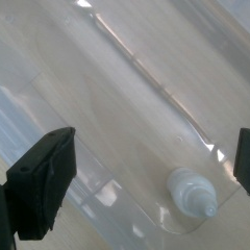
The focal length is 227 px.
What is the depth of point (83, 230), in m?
0.214
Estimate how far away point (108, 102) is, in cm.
22.2
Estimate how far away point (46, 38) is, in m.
0.226
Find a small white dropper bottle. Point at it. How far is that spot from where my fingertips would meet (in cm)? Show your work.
Where the fingertips would meet: pixel (152, 137), depth ≈ 11.2 cm
Small white dropper bottle: pixel (193, 198), depth ≈ 15.1 cm
Forward = object depth − fingertip depth = 15.1 − 11.2 = 3.9 cm
Right of the fingertips ≈ 3.1 cm
Down from the fingertips ≈ 4.3 cm
Total distance = √(forward² + right² + down²) = √(3.9² + 3.1² + 4.3²) = 6.6 cm
